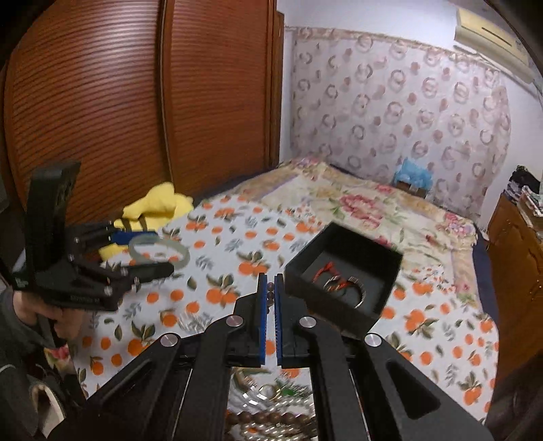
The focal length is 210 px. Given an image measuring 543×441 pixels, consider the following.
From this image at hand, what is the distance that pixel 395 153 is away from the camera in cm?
164.2

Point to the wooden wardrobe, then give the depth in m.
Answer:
[136, 101], 0.594 m

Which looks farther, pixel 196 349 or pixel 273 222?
pixel 273 222

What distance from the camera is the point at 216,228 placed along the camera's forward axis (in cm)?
40.3

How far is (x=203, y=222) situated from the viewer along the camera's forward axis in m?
0.42

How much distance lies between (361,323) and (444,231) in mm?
1109

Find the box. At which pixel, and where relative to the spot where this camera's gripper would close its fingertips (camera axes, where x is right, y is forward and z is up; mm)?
(342,268), offset (115, 190, -27)

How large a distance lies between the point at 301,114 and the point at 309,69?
53.2 centimetres

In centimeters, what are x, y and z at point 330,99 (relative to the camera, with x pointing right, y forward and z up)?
(60.2, 174.0, 128.9)

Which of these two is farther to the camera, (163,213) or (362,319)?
(163,213)

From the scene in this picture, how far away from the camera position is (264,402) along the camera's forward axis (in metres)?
0.16

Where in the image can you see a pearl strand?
(275, 430)

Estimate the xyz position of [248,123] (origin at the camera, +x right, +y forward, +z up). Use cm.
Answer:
(-12.7, 112.4, 62.6)

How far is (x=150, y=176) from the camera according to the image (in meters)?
0.80

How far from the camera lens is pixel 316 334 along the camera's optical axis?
7.1cm

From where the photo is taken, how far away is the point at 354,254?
0.32 m

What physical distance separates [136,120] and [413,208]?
4.911ft

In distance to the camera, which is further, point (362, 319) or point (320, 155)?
point (320, 155)

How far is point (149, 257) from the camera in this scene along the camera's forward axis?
13.09 inches

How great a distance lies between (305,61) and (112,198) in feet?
7.01
